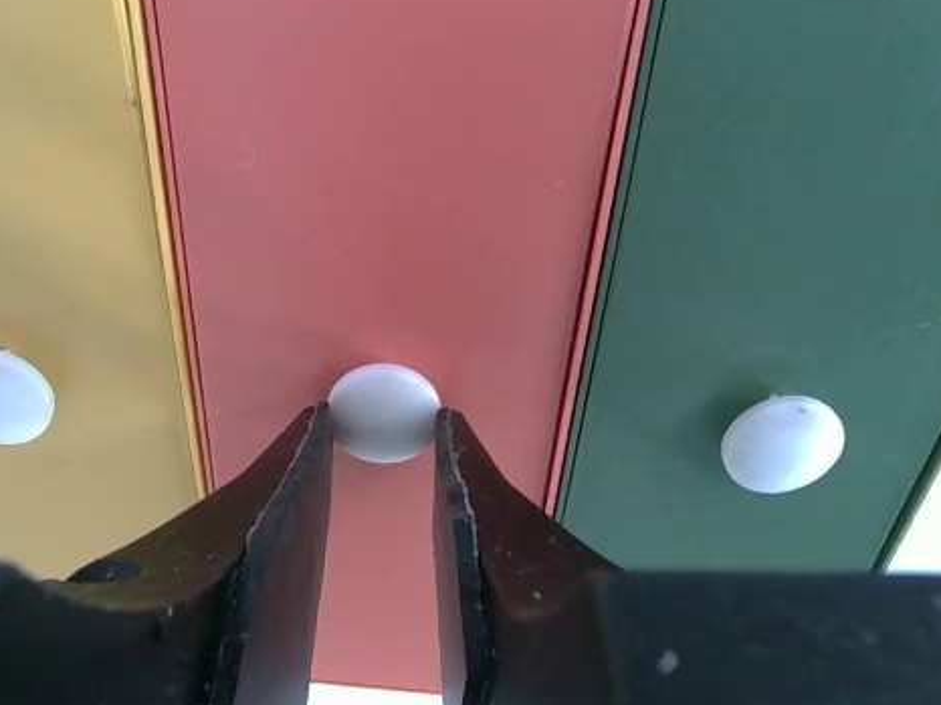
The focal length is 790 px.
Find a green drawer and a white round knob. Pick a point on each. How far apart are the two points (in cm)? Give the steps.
Green drawer: at (839, 205), depth ≈ 12.4 cm
White round knob: at (784, 445), depth ≈ 14.4 cm
Offset across the image ≈ 4.1 cm
Depth offset = 14.4 - 12.4 = 2.0 cm
Distance = √(offset across the image² + depth offset²) = √(4.1² + 2.0²) = 4.6 cm
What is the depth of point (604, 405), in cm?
14.9
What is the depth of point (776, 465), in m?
0.146
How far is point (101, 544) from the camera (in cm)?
18.2
